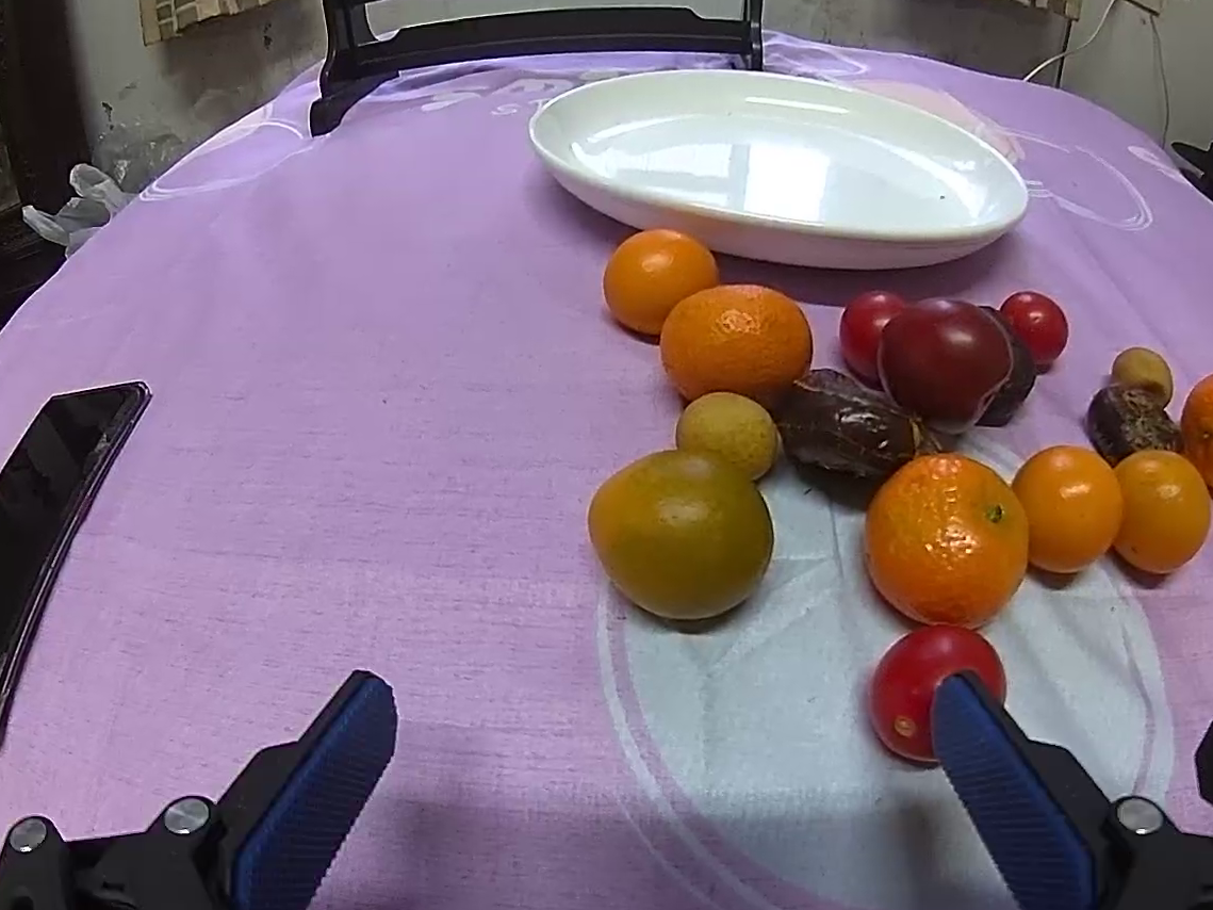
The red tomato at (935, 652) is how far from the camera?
0.123 metres

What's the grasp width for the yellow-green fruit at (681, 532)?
0.038 metres

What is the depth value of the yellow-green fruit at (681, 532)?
0.136 metres

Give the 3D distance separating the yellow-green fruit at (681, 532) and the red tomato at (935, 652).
0.059 metres

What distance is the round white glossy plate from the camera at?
0.322 metres

